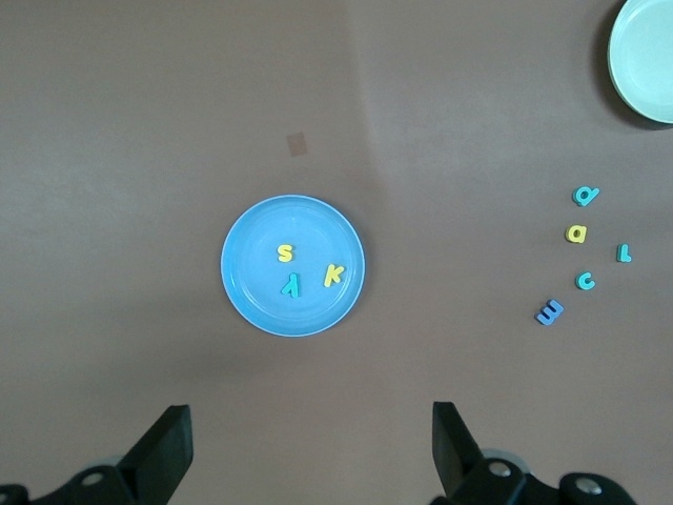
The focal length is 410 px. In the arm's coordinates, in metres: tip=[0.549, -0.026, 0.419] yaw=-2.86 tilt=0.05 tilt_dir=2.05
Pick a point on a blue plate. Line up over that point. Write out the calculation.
Blue plate: at (281, 295)
Where the gripper would land: (330, 261)
Error right in the image ≈ -0.072 m
Error up in the image ≈ -0.047 m
Image right, in the arm's axes = (cos(yaw), sin(yaw)) = (cos(-2.86), sin(-2.86)) = (-0.961, -0.278)
Image up, in the arm's axes = (-sin(yaw), cos(yaw)) = (0.278, -0.961)
Move = error right · image right + error up · image up = -0.072 · (-0.961, -0.278) + (-0.047) · (0.278, -0.961) = (0.056, 0.065) m
Goal = tip + move = (0.549, -0.026) + (0.056, 0.065) = (0.605, 0.039) m
Distance to move = √(0.056² + 0.065²) = 0.086 m
Lined up already (within 0.02 m)? 0.086 ≥ 0.02, so no
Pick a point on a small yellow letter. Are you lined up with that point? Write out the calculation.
Small yellow letter: at (332, 270)
Where the gripper would land: (330, 261)
Error right in the image ≈ 0.004 m
Error up in the image ≈ -0.013 m
Image right, in the arm's axes = (cos(yaw), sin(yaw)) = (cos(-2.86), sin(-2.86)) = (-0.961, -0.278)
Image up, in the arm's axes = (-sin(yaw), cos(yaw)) = (0.278, -0.961)
Move = error right · image right + error up · image up = 0.004 · (-0.961, -0.278) + (-0.013) · (0.278, -0.961) = (-0.007, 0.011) m
Goal = tip + move = (0.549, -0.026) + (-0.007, 0.011) = (0.542, -0.015) m
Distance to move = √((-0.007)² + 0.011²) = 0.013 m
Lined up (within 0.02 m)? 0.013 < 0.02, so yes
